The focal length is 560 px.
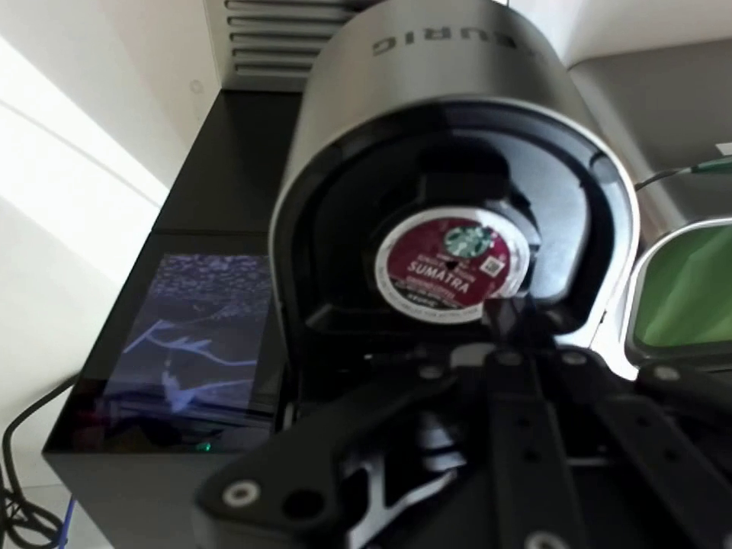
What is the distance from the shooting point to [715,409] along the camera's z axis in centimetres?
10.5

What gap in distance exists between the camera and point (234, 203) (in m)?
0.31

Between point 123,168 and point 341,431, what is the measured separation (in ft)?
1.52

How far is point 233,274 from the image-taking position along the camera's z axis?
268mm

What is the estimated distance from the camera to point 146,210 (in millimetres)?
530

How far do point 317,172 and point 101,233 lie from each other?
0.46m

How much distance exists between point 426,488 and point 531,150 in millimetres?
97

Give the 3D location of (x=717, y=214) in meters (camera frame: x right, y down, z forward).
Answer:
(0.175, -0.030, 0.267)

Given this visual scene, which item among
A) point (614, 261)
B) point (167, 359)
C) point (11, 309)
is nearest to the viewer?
point (614, 261)

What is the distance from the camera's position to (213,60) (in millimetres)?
397

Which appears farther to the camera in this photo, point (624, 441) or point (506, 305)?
point (506, 305)

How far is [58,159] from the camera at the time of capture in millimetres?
497

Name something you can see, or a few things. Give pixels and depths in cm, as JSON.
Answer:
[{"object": "coffee pod", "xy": [447, 263], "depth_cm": 18.1}]

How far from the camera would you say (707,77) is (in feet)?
1.21

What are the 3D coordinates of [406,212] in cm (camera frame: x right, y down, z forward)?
(1.2, -1.9, 16.7)

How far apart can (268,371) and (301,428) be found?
0.13 m

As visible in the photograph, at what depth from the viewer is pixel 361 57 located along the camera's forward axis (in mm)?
181

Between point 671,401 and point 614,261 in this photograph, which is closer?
point 671,401
